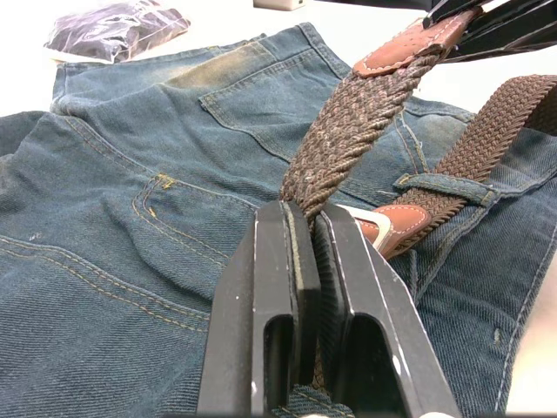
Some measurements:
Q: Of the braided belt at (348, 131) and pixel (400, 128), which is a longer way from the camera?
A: pixel (400, 128)
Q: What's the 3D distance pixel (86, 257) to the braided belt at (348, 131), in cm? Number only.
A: 16.1
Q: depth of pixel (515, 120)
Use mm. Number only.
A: 191
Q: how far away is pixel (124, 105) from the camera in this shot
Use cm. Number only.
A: 28.8
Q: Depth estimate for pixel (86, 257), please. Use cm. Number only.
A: 18.5
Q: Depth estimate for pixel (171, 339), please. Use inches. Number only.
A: 5.8
